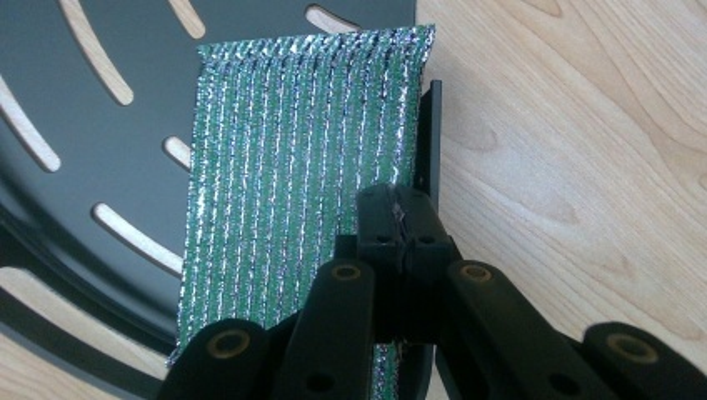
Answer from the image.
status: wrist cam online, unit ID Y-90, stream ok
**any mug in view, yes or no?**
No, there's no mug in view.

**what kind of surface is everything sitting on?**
light wood-grain surface

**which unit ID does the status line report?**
Y-90

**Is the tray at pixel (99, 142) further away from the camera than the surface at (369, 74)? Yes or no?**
Yes

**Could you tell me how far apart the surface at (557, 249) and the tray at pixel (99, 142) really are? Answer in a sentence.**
The vector from the surface at (557, 249) to the tray at pixel (99, 142) has a length of 20.5 cm.

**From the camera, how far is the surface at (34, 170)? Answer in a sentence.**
Looking through the camera, the surface at (34, 170) is about 14.8 cm away.

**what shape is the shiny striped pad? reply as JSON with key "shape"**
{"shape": "rectangular"}

